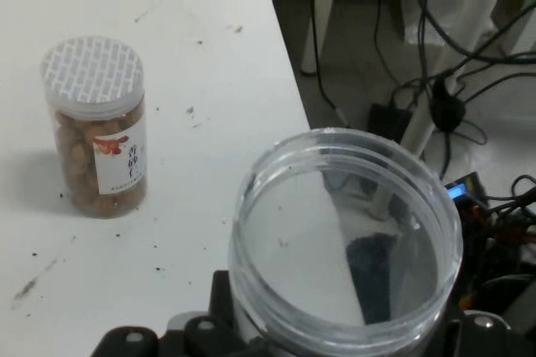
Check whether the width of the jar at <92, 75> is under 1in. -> No.
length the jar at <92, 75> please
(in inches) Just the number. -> 5.2
